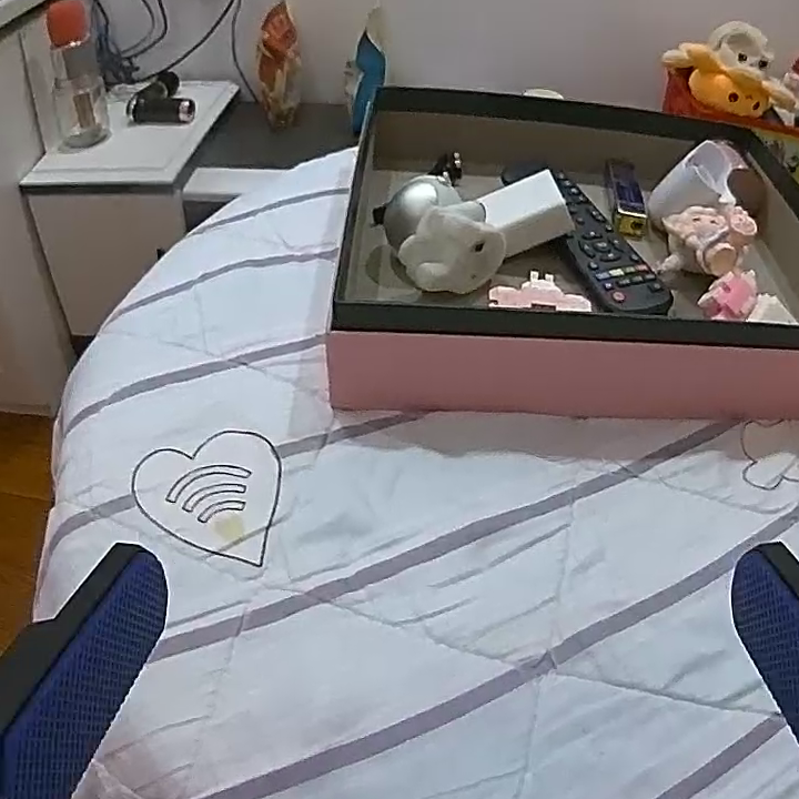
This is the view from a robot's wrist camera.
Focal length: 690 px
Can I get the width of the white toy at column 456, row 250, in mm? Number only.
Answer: 47
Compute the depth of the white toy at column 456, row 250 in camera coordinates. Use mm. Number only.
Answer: 334
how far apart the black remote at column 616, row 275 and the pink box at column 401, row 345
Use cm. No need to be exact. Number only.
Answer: 14
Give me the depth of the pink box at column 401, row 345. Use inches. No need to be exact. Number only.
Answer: 11
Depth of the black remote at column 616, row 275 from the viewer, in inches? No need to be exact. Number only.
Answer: 14
